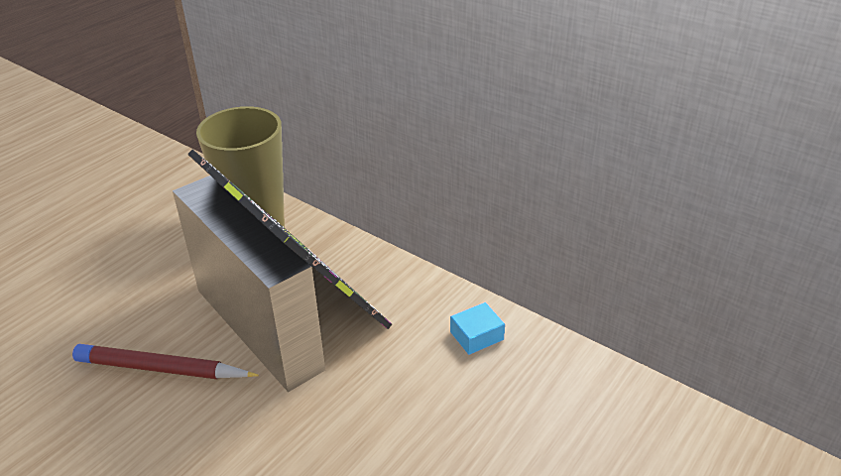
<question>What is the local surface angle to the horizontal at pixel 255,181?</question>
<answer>84°.</answer>
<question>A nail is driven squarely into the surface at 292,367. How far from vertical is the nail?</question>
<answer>90°.</answer>
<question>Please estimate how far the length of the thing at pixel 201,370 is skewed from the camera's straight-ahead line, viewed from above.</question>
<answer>80°.</answer>
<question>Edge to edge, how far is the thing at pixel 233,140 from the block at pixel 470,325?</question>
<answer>18.6 cm.</answer>
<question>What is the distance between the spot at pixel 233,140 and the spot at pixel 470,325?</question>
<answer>26.4 cm.</answer>
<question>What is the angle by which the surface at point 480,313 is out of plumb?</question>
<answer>90°.</answer>
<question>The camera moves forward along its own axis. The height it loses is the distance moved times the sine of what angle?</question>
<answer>39°.</answer>
